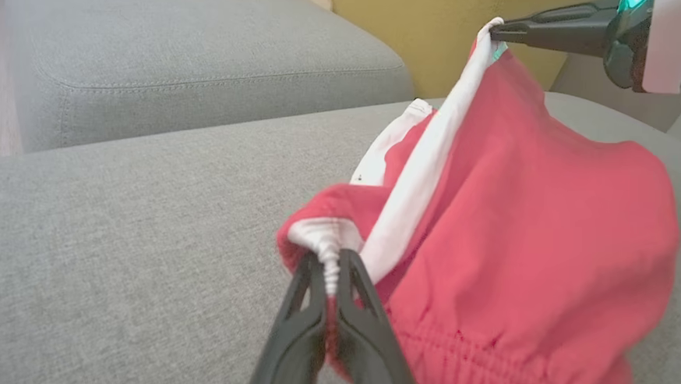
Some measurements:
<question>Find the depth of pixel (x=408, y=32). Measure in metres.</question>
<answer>0.722 m</answer>
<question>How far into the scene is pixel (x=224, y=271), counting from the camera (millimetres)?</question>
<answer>163 mm</answer>
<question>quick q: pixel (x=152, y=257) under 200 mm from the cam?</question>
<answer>Yes</answer>
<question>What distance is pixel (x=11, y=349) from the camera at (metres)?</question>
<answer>0.119 m</answer>
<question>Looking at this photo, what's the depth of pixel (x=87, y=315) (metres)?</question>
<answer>0.135 m</answer>
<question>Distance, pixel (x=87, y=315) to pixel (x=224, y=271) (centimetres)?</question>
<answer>5.4 cm</answer>
